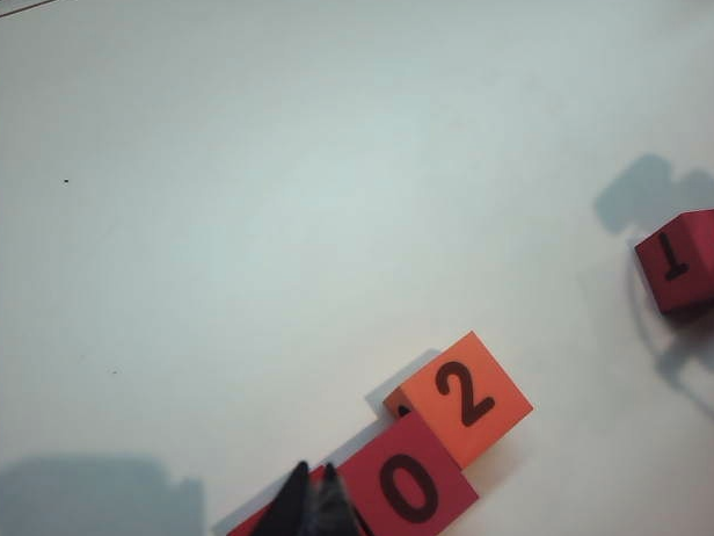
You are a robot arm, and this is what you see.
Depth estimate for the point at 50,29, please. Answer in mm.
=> Around 388 millimetres
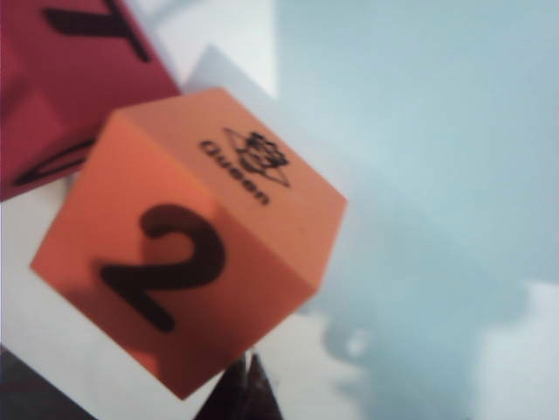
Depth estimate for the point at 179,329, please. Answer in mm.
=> Around 86 millimetres
